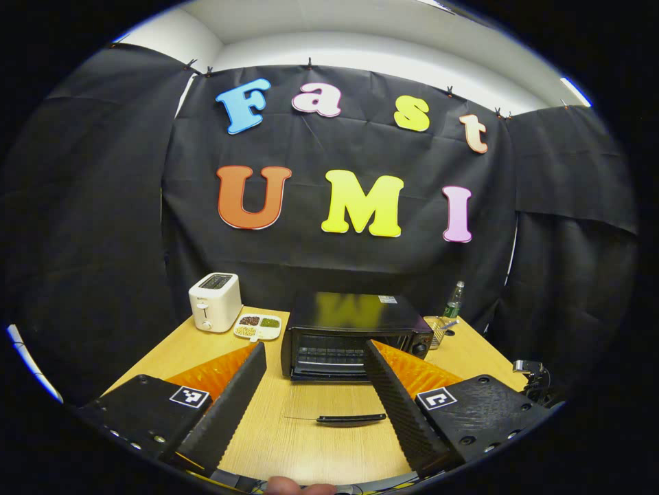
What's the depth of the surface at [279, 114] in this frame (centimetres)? Around 76.7 cm.
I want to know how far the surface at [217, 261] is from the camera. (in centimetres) Around 80.3 cm.
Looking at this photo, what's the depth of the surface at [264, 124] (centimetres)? Roughly 76.8 cm from the viewpoint.
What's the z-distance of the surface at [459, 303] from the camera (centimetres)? Roughly 66.5 cm from the viewpoint.
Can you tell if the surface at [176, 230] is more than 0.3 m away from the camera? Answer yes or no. yes
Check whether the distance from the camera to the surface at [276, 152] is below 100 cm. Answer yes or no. yes
